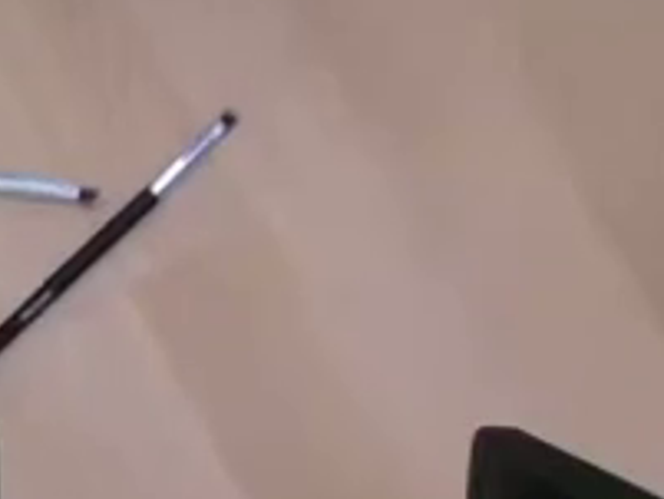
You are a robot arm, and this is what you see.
the surface at (262, 140) distance to camera (centimetres) = 34.5
range the surface at (503, 127) to the surface at (586, 31) (centimetres) = 4.5
the surface at (262, 140) to the surface at (550, 371) dist (centimetres) = 11.5
lens-to-surface at (550, 371) distance (centimetres) = 34.9
viewer distance to the surface at (503, 127) (centimetres) = 36.4
the surface at (401, 74) observed depth (centimetres) = 36.0
measured distance the surface at (401, 74) to the surface at (510, 173) (centimetres) = 4.7
